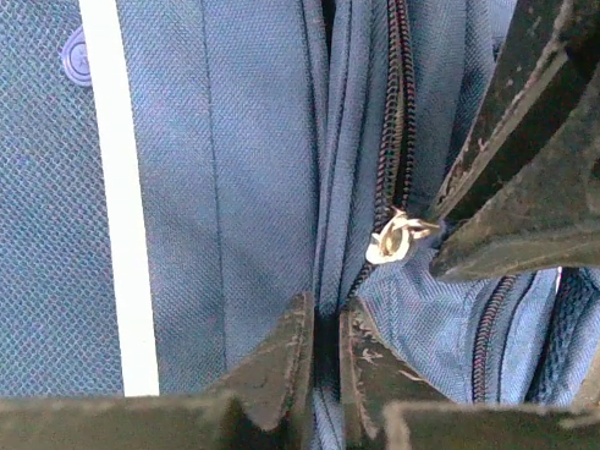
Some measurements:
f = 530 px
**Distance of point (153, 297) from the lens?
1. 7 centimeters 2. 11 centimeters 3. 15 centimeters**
3.

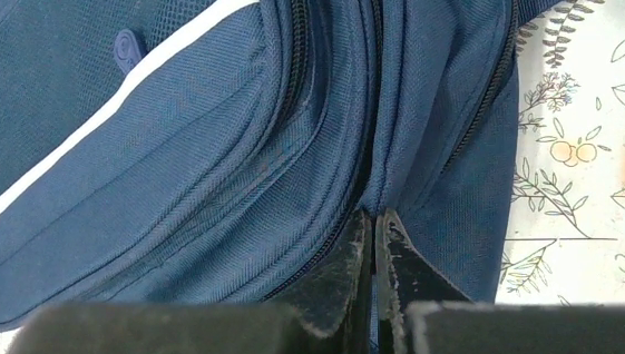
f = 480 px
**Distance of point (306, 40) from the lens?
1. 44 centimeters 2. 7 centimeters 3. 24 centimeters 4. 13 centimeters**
4.

